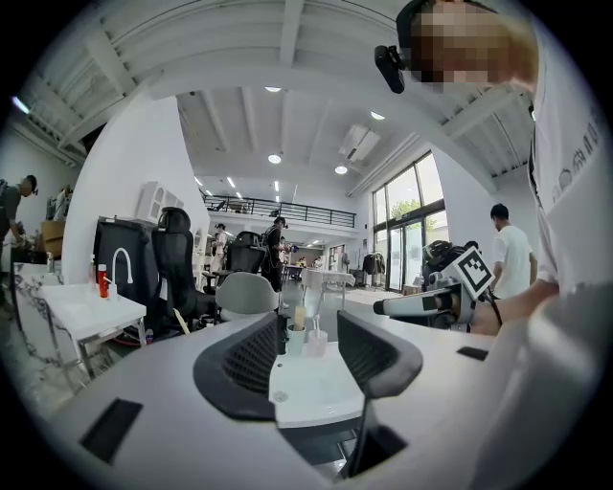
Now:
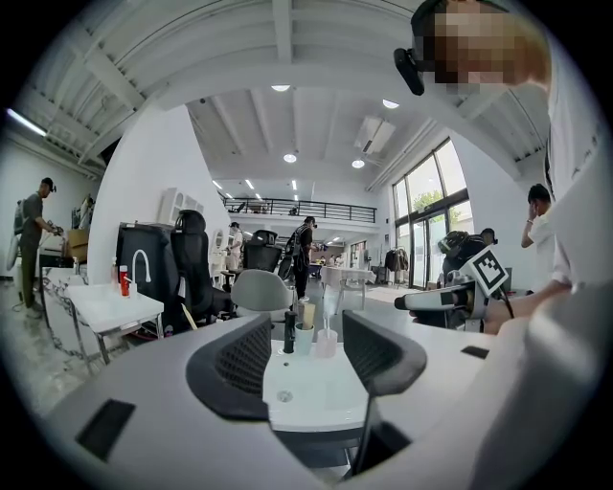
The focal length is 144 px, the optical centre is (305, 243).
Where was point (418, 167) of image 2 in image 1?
[398, 176]
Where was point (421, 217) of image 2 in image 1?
[399, 224]
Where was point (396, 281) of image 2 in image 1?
[373, 284]
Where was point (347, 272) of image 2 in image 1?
[328, 275]
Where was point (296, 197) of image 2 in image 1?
[277, 198]
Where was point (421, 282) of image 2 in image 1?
[397, 285]
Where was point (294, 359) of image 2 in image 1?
[287, 360]
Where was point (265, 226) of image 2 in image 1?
[246, 226]
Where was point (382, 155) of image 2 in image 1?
[365, 163]
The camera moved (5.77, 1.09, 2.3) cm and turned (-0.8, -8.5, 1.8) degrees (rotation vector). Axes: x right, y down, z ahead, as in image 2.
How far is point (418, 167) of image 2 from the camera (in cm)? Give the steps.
In image 1: (398, 176)
Lens distortion: too large to triangulate
Depth ~ 383.9 cm
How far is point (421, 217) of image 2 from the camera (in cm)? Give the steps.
In image 1: (399, 224)
Lens distortion: too large to triangulate
Depth ~ 381.3 cm
